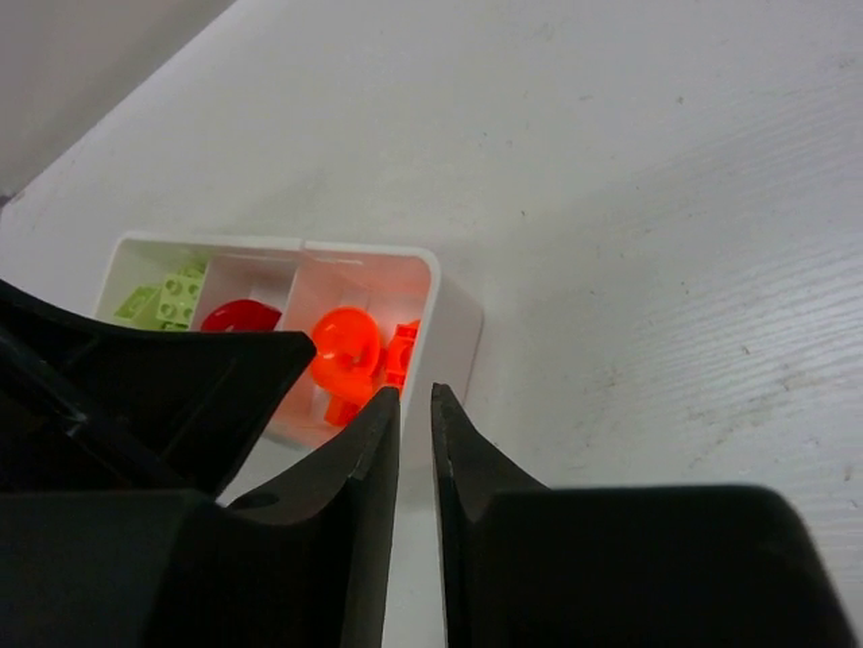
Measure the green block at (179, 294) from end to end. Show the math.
Real size ≈ 3.2 cm
Endpoints: (173, 323), (184, 275)
Apparent size = √((184 − 173)² + (323 − 275)²) = 49 px
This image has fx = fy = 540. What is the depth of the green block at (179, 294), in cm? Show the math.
Distance = focal length × real size ÷ apparent size = 540 × 3.2 ÷ 49 = 35.3 cm
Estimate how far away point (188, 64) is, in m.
0.526
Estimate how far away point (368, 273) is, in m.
0.277
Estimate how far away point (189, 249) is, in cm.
34.1
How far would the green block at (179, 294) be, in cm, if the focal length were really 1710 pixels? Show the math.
Distance = focal length × real size ÷ apparent size = 1710 × 3.2 ÷ 49 = 111.7 cm
